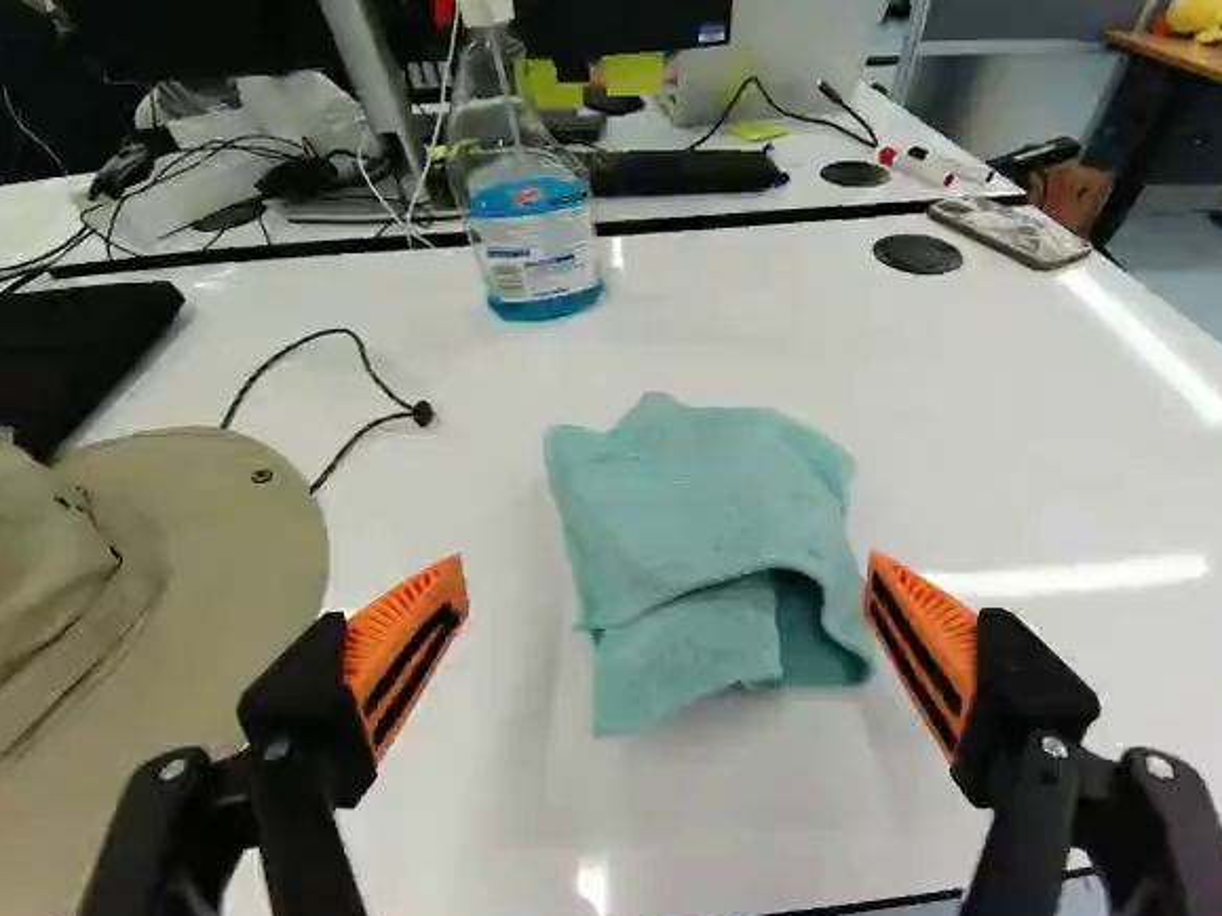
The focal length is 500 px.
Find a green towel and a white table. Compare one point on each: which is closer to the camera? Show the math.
Green towel: at (714, 522), depth: about 22.1 cm
White table: at (976, 399), depth: about 37.9 cm
Compare the depths: 22.1 < 37.9
Closer: green towel
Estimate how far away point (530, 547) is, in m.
0.295
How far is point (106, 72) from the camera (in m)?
0.501
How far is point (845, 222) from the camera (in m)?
0.596
